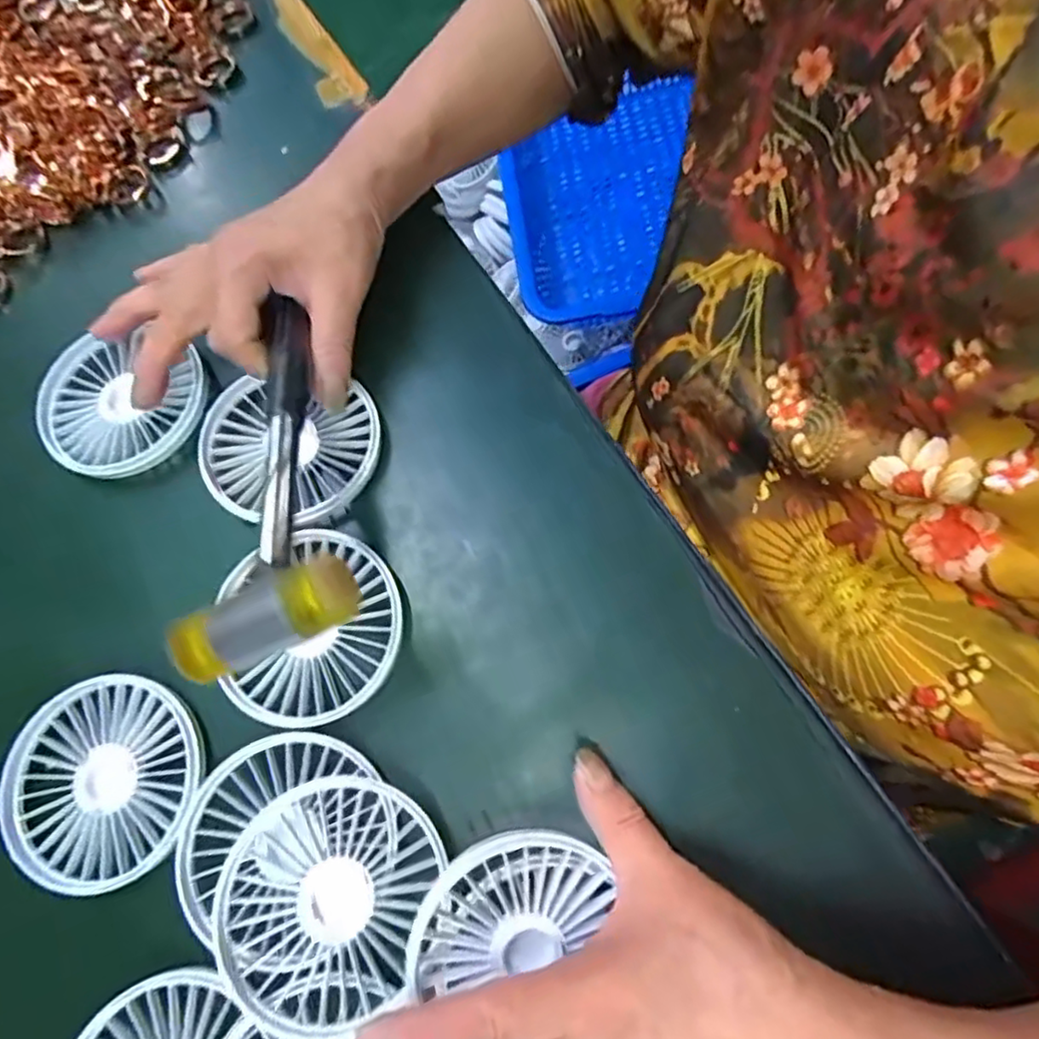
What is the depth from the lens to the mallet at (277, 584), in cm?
26.1
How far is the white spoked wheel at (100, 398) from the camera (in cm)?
33.8
